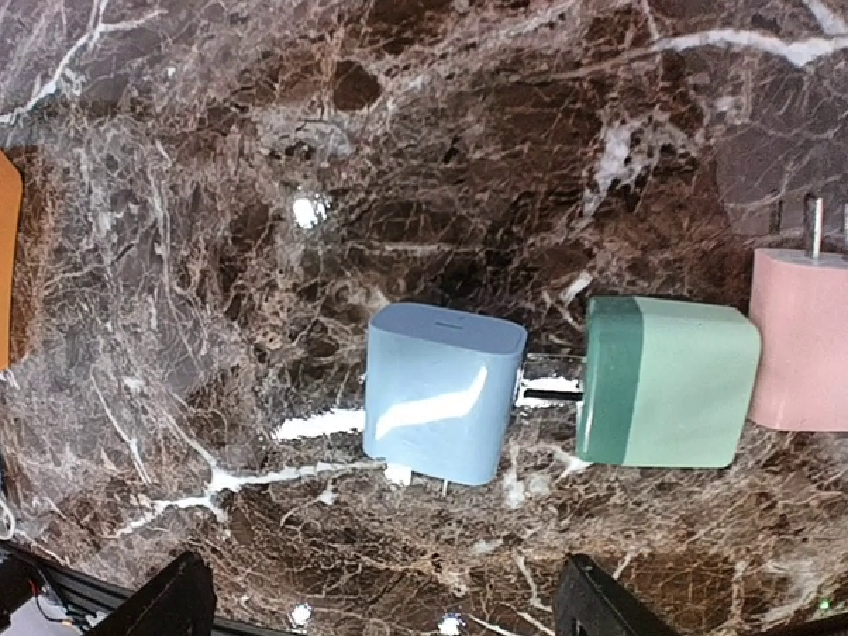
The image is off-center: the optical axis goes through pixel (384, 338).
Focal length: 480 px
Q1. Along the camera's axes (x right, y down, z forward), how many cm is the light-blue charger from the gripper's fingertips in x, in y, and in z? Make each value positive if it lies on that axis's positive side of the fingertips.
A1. 1.5, -4.5, 2.8

